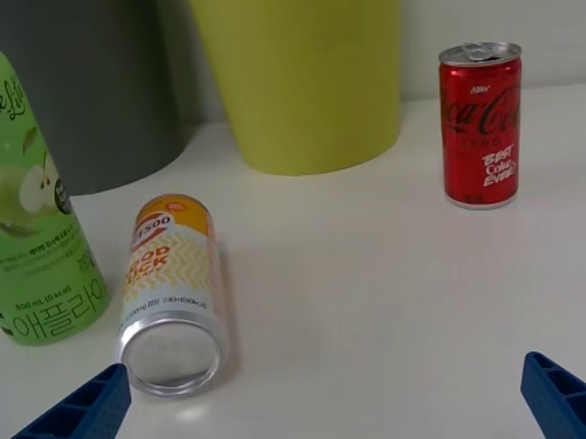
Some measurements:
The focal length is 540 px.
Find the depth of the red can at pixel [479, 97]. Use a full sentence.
From where the picture was taken, the red can at pixel [479, 97] is about 33.6 cm away.
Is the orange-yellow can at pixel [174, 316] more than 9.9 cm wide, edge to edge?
No.
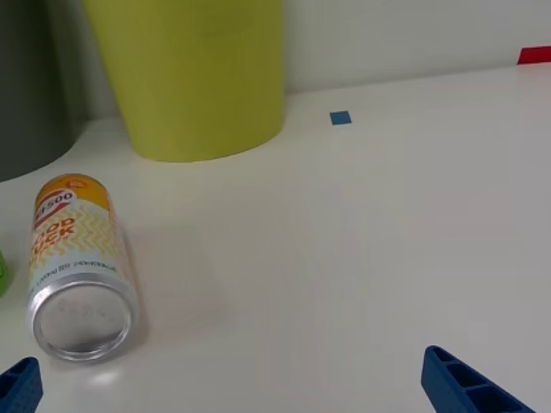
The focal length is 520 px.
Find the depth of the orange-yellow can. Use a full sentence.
From where the picture was taken, the orange-yellow can is about 23.7 cm away.
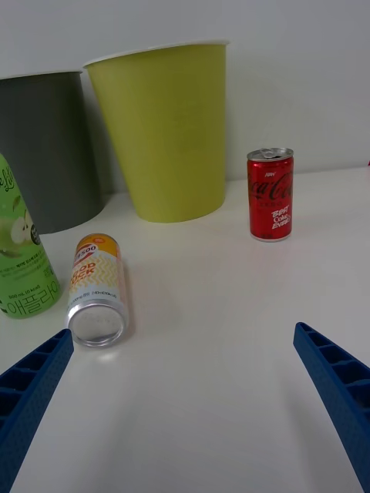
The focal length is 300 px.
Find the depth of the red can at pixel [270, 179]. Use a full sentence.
From where the picture was taken, the red can at pixel [270, 179] is about 33.6 cm away.
